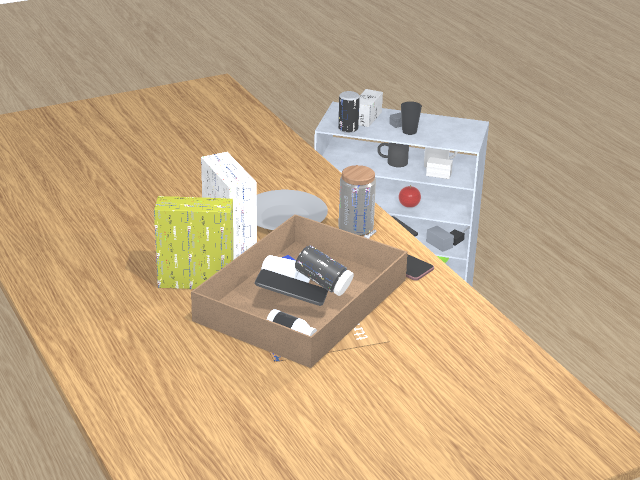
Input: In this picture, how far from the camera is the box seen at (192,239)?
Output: As far as I can tell, the box seen at (192,239) is 2.67 metres from the camera.
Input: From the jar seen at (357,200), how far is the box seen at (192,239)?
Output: distance from the jar seen at (357,200) to the box seen at (192,239) is roughly 0.44 metres
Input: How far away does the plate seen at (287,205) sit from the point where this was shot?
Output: Measured from the camera, the plate seen at (287,205) is 3.06 metres away.
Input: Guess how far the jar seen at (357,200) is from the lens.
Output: In this image, the depth of the jar seen at (357,200) is roughly 2.90 metres.
